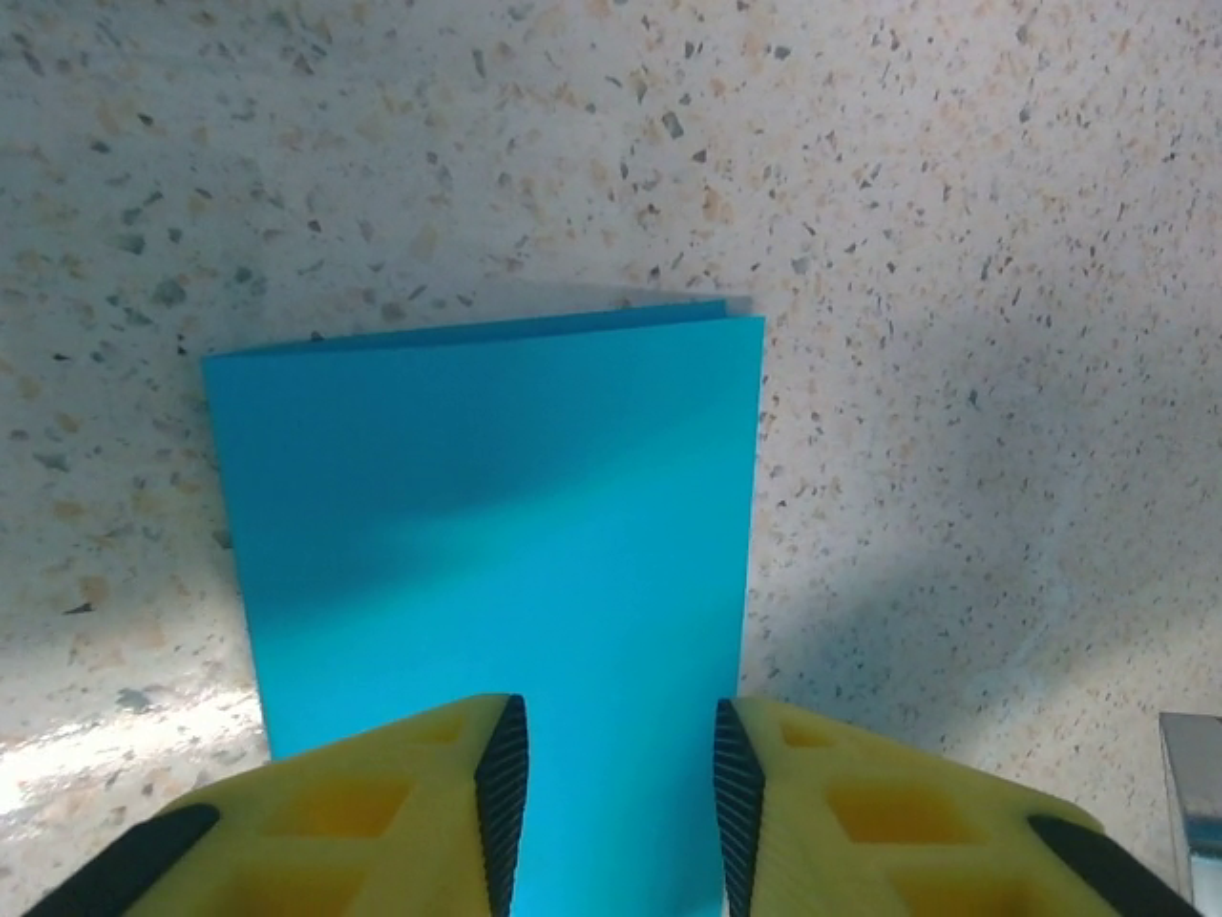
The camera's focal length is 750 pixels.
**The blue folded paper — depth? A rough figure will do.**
131 mm

